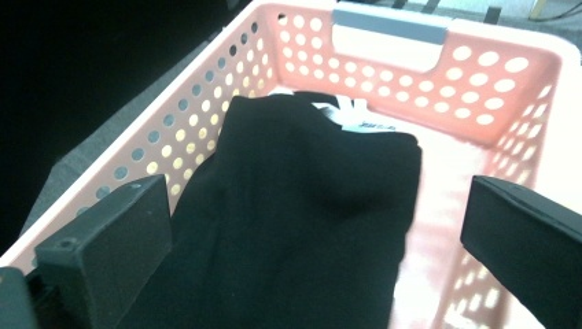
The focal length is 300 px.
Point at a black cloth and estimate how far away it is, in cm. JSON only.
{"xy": [291, 220], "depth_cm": 18.8}
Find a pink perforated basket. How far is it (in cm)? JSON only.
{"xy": [486, 100], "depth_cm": 20.1}
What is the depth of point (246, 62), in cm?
24.5
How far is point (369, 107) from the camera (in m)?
0.259
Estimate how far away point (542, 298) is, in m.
0.062
